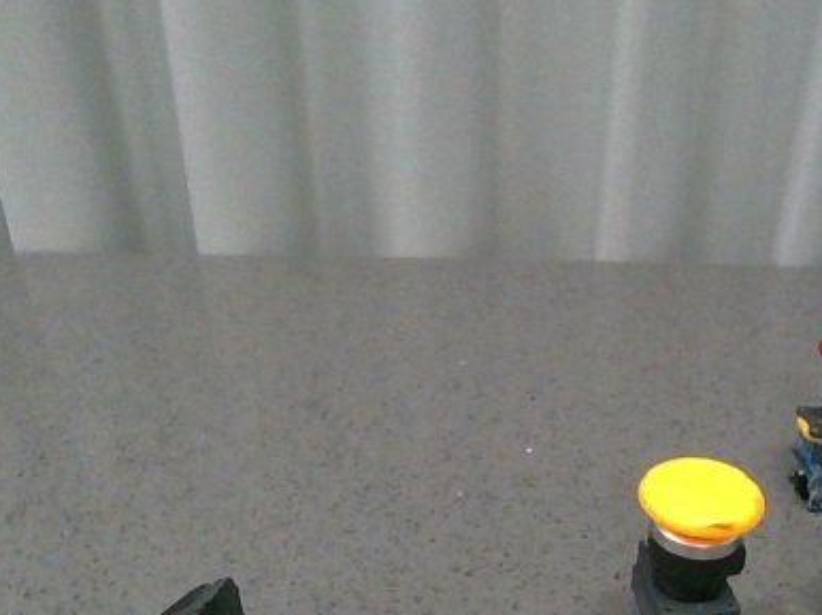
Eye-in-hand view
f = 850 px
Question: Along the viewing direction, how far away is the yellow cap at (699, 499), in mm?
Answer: About 259 mm.

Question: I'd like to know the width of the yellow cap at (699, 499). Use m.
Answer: About 0.038 m.

